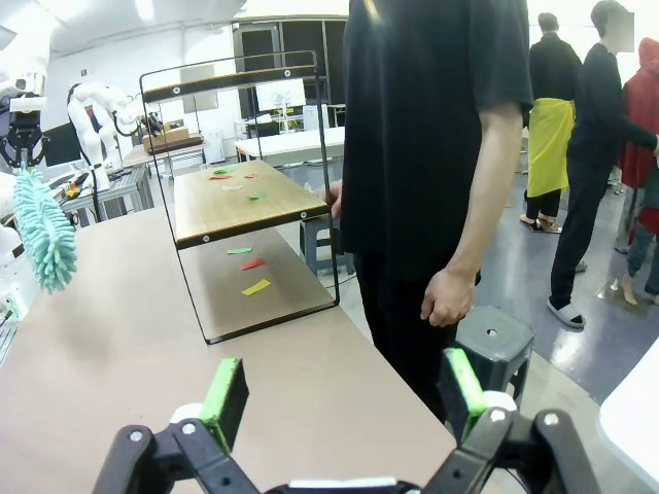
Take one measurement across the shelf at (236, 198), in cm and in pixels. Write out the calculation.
Actual size ≈ 20.5 cm
Edges: (174, 213), (299, 184)
Size in the image = √((299 - 174)² + (213 - 184)²) = 128 px
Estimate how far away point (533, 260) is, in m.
2.457
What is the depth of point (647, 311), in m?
1.726
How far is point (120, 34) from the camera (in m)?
4.695
